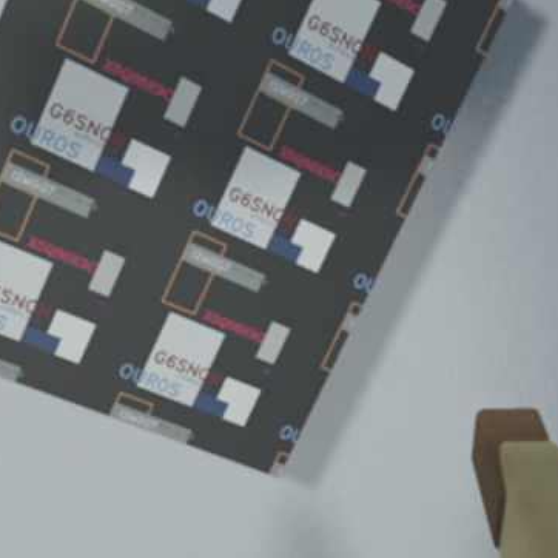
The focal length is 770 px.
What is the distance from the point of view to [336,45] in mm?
211

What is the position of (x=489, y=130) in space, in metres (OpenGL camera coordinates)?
(0.070, 0.050, -0.256)

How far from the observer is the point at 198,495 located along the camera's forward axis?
26.6 cm

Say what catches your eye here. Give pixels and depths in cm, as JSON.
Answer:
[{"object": "book", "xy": [204, 139], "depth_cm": 21.1}]

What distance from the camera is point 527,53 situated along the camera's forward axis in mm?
253

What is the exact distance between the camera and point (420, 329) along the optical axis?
0.266 m

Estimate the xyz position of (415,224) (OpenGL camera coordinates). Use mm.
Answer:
(46, 18, -259)

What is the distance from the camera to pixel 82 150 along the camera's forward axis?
8.14 inches

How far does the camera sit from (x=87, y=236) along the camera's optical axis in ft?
0.693

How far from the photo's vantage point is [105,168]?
0.209 m

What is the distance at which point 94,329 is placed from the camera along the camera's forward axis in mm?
216
